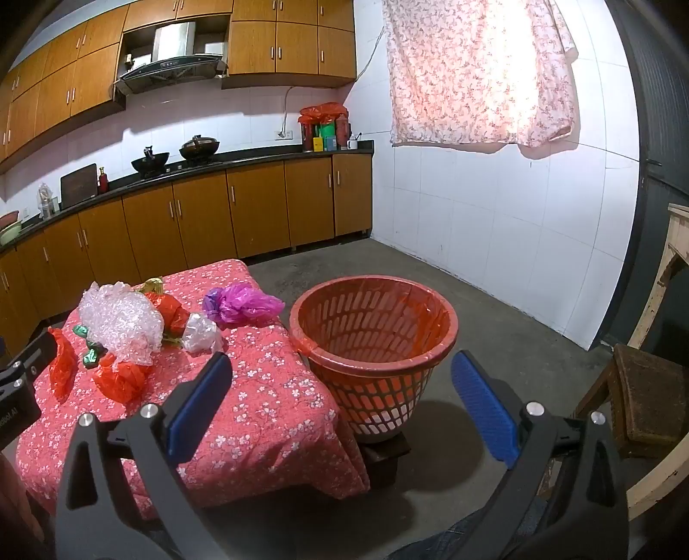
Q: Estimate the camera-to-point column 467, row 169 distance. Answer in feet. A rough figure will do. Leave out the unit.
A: 4
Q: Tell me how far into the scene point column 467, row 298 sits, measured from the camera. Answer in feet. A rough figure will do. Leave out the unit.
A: 4
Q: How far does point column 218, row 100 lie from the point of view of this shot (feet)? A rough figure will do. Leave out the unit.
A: 5
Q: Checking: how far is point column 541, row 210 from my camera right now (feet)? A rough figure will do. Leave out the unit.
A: 3
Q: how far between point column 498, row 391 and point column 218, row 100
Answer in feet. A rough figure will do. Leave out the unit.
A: 8
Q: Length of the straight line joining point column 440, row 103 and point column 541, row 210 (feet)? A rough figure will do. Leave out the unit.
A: 3
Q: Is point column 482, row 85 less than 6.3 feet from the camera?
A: yes
